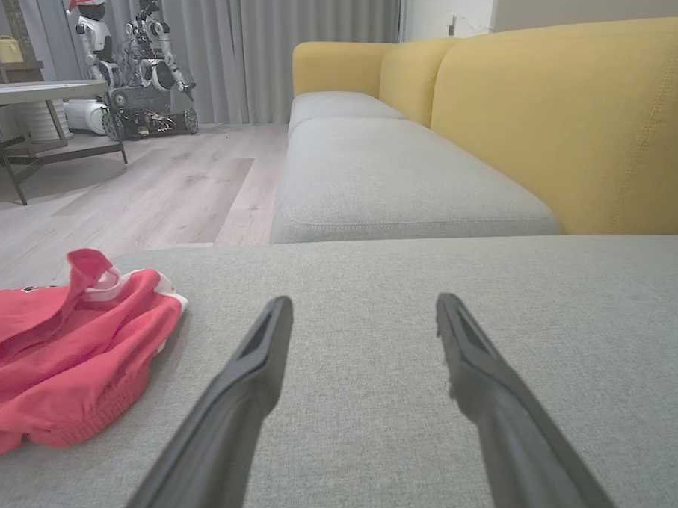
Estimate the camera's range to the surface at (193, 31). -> Approx. 3.30 m
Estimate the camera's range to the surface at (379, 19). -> Approx. 3.35 m
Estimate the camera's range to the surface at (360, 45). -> Approx. 2.68 m
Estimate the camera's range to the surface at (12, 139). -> Approx. 2.56 m
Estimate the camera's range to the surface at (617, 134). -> Approx. 0.60 m
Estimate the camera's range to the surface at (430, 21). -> Approx. 2.46 m
